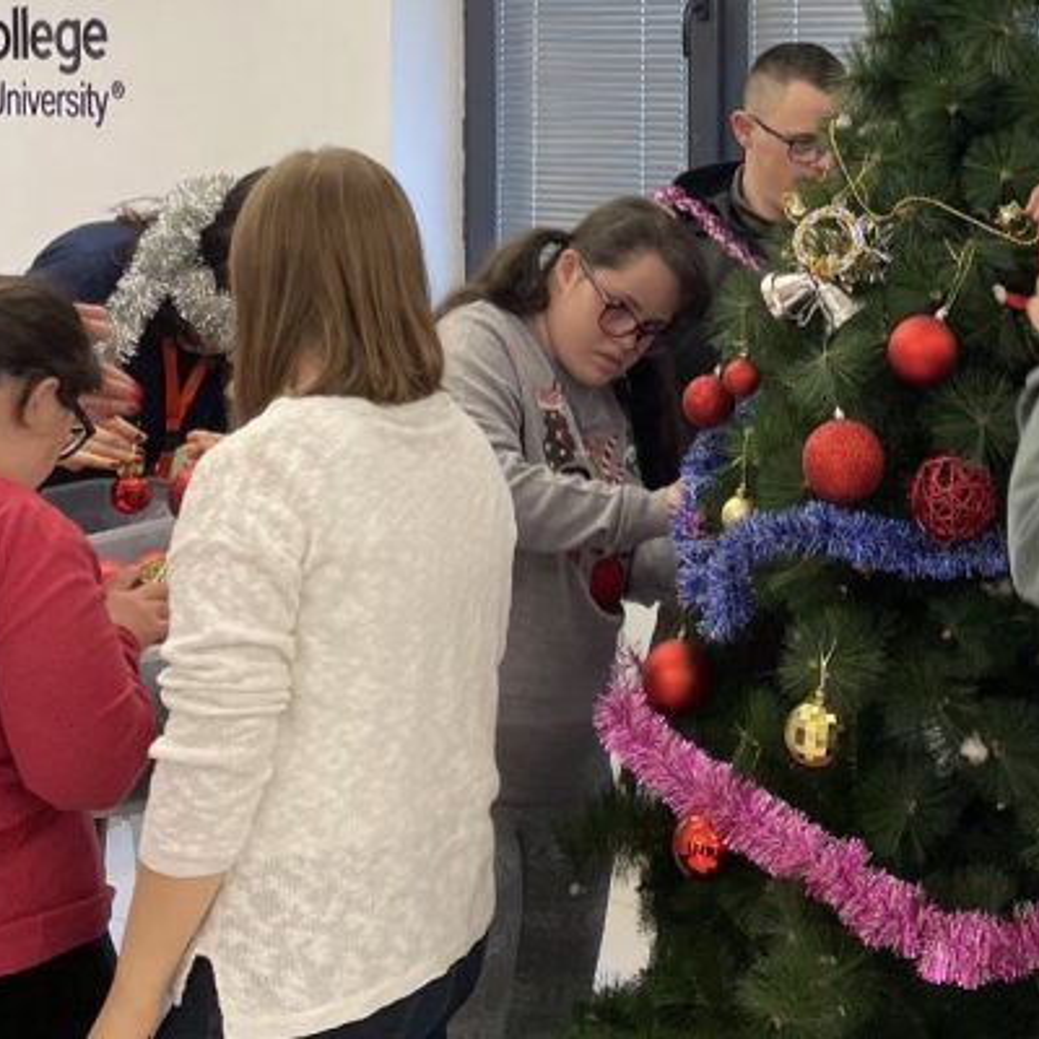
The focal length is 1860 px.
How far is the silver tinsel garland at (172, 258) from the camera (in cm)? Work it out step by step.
Opposite edges: (207, 175), (207, 354)
True size ≈ 27.8 cm
Size in the image = 354 − 175 = 179 px
Distance from the camera = focal length × true size ÷ size in the image = 1860 × 27.8 ÷ 179 = 288.9 cm
